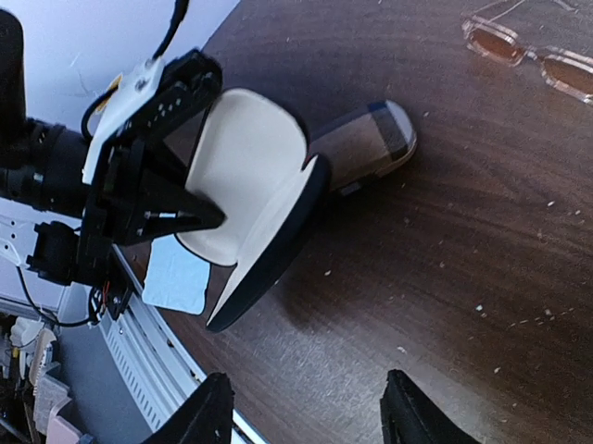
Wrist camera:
Q: depth from camera for point (82, 366)
A: 43.3 cm
Q: Point (517, 355) and point (231, 232): distance?
A: 22.3 cm
Q: How far is point (48, 284) from point (458, 228)?
A: 78.7 cm
Q: Can you see whether point (458, 228) or point (105, 402) is farther from the camera?
A: point (105, 402)
Q: the camera and point (124, 294) less than 20 cm apart? True or false?
A: false
Q: Looking at this photo, what's the depth of point (231, 232)?
A: 23.7 cm
Q: Note to self: check how much farther point (48, 284) is from the camera than point (517, 355).
A: 39.4 cm
Q: How distant is point (124, 294) from point (82, 366)?
A: 21.5 cm
